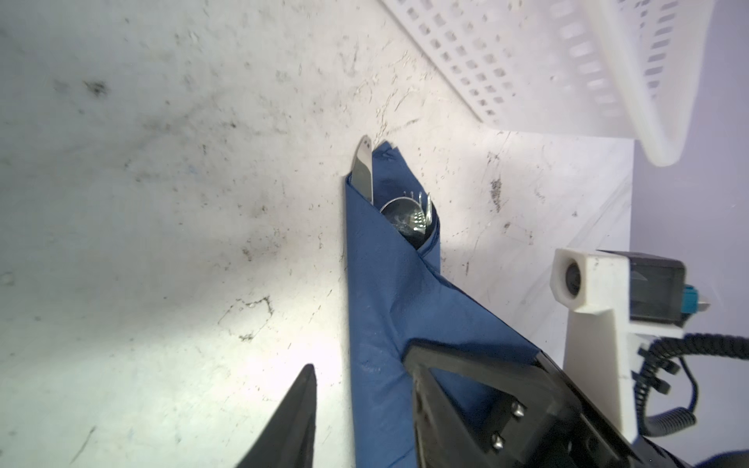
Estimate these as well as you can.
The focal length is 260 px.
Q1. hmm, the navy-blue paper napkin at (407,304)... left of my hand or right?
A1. Right.

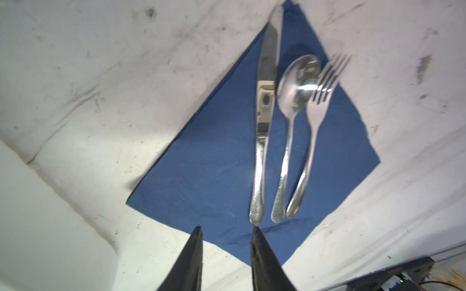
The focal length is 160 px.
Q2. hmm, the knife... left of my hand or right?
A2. Right.

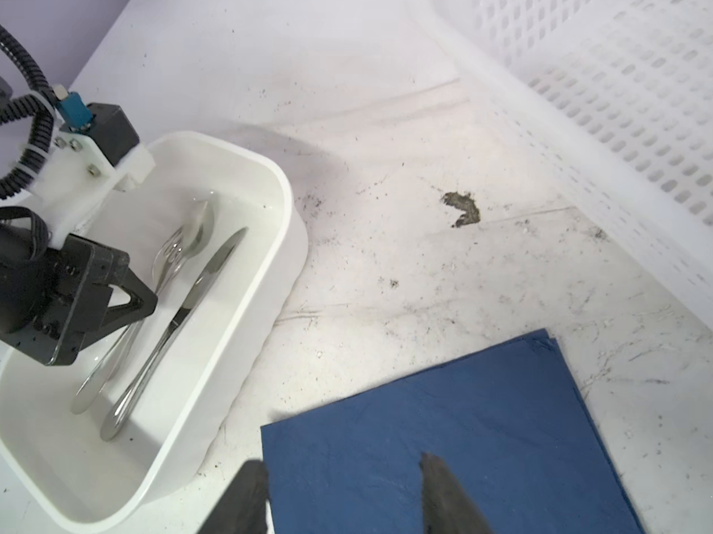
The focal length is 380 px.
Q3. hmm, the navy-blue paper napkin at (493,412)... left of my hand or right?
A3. Right.

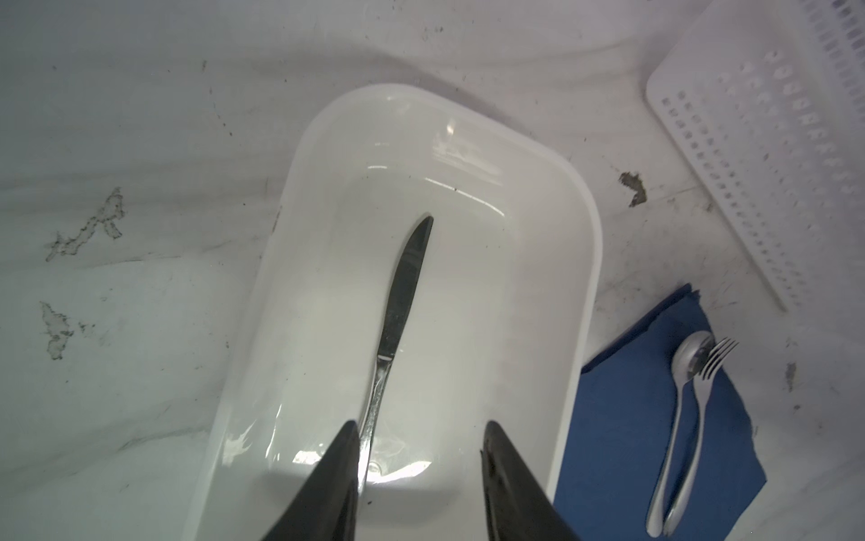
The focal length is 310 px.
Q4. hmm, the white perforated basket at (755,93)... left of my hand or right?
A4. Right.

